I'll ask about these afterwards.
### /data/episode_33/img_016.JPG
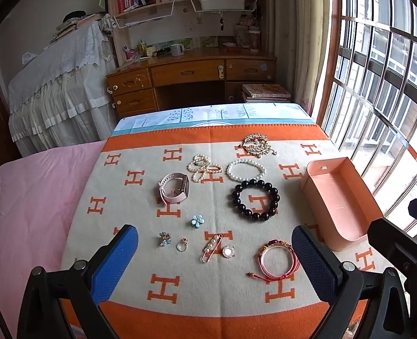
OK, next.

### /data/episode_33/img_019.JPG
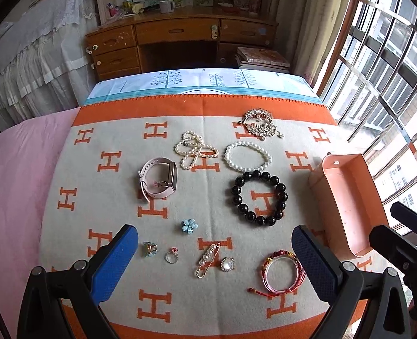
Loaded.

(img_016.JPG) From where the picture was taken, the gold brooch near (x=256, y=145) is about 43.5 centimeters away.
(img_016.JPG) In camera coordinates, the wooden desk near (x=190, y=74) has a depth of 108.8 centimeters.
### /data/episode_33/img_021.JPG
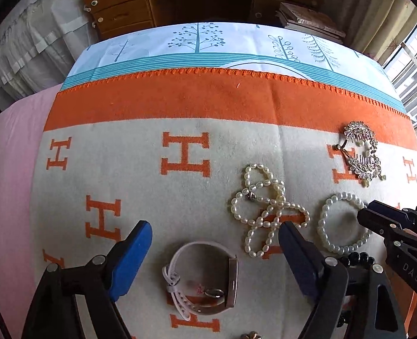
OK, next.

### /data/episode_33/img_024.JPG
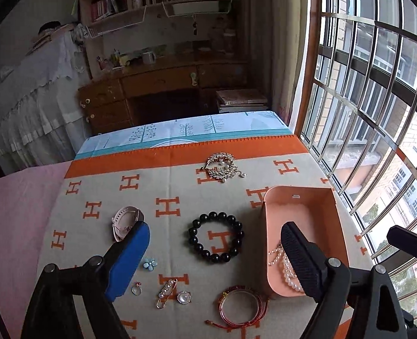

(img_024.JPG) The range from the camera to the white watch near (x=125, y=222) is 30.6 centimeters.
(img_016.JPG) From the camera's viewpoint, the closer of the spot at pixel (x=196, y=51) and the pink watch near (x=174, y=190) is the pink watch near (x=174, y=190).
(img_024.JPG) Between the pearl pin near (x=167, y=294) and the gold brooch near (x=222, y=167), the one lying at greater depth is the gold brooch.
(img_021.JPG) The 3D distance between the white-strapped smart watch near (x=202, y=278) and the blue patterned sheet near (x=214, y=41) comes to 29.4 centimeters.
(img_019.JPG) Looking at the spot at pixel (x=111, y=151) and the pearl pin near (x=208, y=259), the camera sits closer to the pearl pin near (x=208, y=259).
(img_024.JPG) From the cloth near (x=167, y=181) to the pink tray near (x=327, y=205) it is 31.6 centimeters.
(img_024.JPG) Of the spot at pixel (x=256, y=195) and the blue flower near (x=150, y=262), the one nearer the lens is the blue flower near (x=150, y=262).
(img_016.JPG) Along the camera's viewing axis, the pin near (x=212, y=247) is 27.0 centimeters out.
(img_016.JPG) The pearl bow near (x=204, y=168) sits 39.5 centimeters from the camera.
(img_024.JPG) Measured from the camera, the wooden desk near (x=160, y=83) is 103.6 centimeters away.
